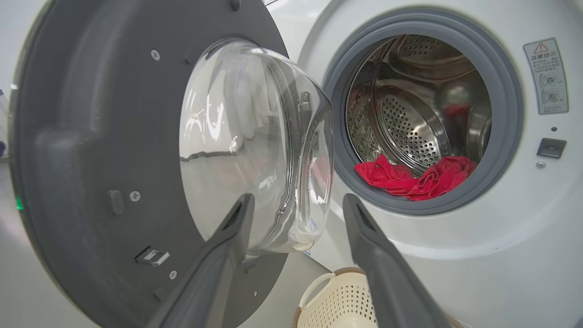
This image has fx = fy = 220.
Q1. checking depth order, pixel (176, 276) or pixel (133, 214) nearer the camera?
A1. pixel (133, 214)

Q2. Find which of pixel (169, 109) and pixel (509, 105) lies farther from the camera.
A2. pixel (509, 105)

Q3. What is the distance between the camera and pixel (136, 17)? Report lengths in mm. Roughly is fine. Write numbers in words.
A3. one hundred forty-nine millimetres

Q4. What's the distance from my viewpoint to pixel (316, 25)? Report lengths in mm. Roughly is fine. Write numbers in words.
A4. four hundred eight millimetres

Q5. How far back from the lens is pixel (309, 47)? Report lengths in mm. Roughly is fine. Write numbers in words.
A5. four hundred forty-four millimetres

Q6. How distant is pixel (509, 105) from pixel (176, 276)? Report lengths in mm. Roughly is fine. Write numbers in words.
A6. four hundred twelve millimetres

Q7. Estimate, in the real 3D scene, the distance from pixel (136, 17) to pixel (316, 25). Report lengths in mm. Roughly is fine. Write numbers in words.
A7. three hundred fifty millimetres

